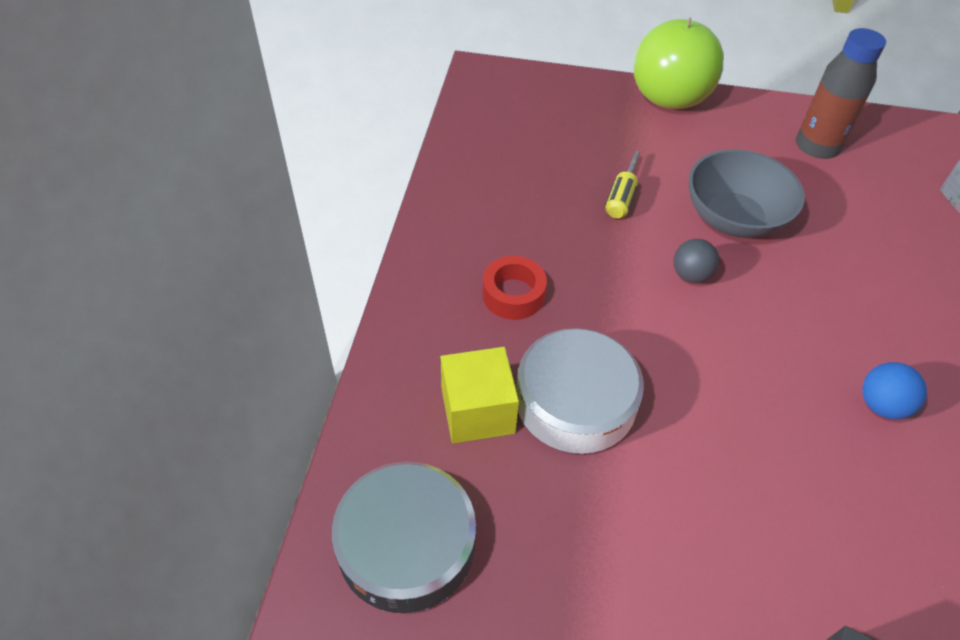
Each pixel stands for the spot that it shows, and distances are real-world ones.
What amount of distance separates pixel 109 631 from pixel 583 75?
0.707 m

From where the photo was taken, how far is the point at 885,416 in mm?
537

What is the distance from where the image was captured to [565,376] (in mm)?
526

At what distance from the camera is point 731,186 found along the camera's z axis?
68.2 centimetres

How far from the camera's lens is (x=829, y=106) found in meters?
0.678

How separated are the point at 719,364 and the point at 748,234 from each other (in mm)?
119

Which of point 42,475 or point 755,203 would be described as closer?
point 42,475

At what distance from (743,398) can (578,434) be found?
5.41 inches

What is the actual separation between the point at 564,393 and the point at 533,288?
0.346 ft

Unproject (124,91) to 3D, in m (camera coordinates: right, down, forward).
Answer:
(-0.284, -0.183, 0.627)

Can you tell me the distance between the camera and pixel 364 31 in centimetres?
207.5

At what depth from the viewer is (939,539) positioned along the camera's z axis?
1.635 ft

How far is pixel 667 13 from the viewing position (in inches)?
84.92

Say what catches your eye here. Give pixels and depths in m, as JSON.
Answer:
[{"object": "screwdriver", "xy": [622, 192], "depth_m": 0.657}, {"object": "can", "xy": [404, 537], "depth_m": 0.455}]

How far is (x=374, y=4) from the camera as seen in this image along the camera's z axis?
2154 mm

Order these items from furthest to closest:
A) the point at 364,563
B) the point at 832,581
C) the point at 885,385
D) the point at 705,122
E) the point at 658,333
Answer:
the point at 705,122, the point at 658,333, the point at 885,385, the point at 832,581, the point at 364,563

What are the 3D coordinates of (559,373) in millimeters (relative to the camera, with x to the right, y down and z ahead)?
(54, 36, 527)

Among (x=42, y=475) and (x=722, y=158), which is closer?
(x=42, y=475)
